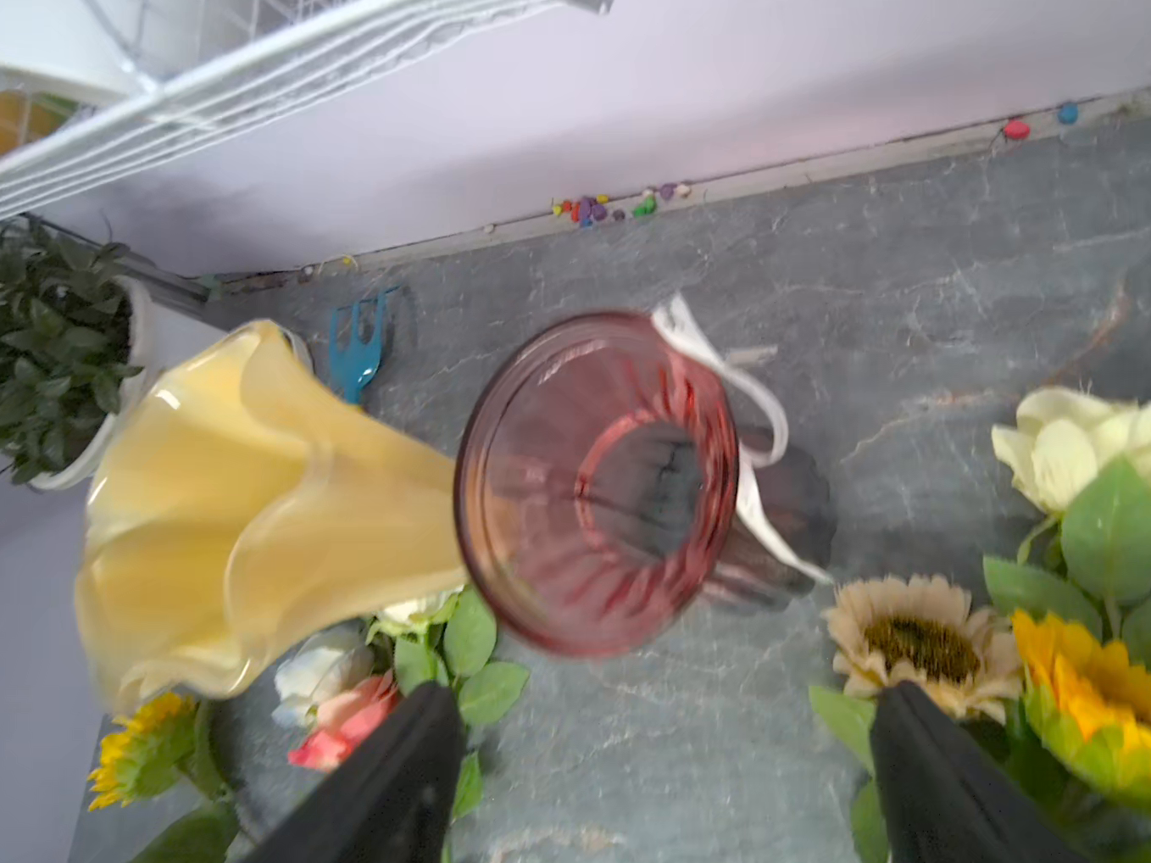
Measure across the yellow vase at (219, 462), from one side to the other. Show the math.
Real span ≈ 13.0 cm
Edge pixels: (174, 368), (305, 636)
Span in the image = √((305 − 174)² + (636 − 368)²) = 298 px
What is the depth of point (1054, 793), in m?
0.253
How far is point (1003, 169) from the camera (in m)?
0.354
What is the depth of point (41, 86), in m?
0.174
